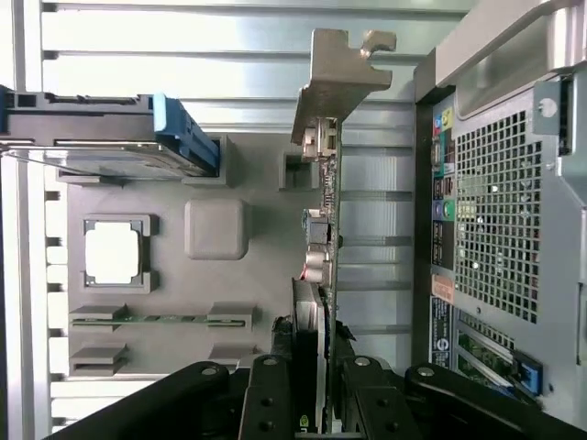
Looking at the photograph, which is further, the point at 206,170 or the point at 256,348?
the point at 256,348

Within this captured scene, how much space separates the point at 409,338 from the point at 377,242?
3.57 inches

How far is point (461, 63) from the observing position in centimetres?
22.5

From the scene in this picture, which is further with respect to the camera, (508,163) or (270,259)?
(270,259)

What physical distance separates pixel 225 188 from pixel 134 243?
3.38 inches

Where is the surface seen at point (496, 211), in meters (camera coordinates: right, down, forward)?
(0.122, -0.008, 0.215)

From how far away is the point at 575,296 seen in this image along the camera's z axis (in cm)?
15.5

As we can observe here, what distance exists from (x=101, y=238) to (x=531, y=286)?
0.298 metres

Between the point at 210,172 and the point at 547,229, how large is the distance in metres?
0.205

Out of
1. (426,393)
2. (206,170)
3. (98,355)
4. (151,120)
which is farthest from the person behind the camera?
(98,355)

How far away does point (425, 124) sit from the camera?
300mm

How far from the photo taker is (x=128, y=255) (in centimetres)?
29.1

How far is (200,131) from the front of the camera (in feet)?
0.684

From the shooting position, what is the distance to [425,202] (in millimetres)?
302

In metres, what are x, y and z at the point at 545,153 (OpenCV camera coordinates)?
(0.122, -0.034, 0.173)

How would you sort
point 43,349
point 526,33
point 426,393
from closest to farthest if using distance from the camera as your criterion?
1. point 426,393
2. point 526,33
3. point 43,349

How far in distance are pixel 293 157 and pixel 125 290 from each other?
175mm

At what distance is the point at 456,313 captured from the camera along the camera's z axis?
0.994ft

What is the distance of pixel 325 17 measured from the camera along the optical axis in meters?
0.311

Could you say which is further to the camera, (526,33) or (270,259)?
(270,259)

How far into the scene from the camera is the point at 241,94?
1.024ft

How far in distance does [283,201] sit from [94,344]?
203 millimetres

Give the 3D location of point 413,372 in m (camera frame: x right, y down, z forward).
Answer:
(0.034, 0.042, 0.101)
